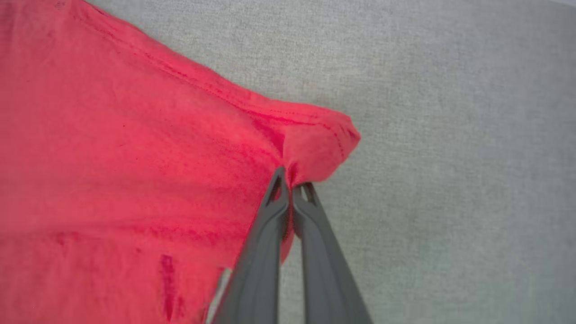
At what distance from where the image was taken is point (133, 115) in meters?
0.17

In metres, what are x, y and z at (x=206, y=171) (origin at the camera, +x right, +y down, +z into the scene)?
(-0.059, 0.009, 0.161)

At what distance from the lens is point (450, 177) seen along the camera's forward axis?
0.550 ft

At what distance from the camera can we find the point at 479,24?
187 millimetres

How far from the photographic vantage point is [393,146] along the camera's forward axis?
0.548 feet

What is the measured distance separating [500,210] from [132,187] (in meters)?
0.28

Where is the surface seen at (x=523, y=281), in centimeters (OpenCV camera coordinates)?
(19.8, 10.2, 16.9)

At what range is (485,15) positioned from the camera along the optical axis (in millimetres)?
190

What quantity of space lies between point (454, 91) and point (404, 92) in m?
0.04

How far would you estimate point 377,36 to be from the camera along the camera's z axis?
17.8 cm

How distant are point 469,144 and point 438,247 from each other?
0.09 metres

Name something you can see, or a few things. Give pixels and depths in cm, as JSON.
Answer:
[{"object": "red soft-knit garment", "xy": [134, 148], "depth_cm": 16.3}]

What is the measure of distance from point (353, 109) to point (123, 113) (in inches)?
6.97

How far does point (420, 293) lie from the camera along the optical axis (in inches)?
6.39

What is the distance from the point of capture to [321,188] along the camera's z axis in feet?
0.53
